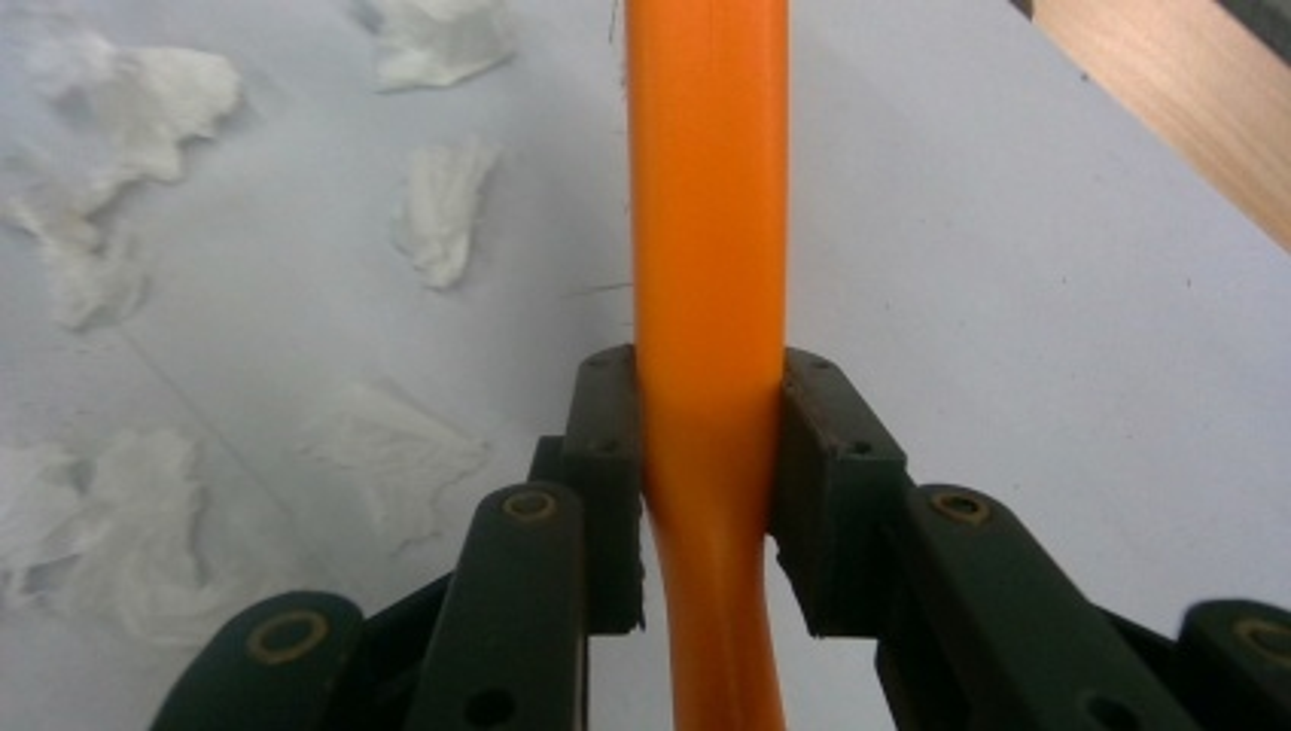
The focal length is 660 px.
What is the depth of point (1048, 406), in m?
0.216
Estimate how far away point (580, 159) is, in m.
0.211
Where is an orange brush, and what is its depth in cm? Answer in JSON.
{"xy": [707, 229], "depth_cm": 8.6}
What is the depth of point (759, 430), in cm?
9.3
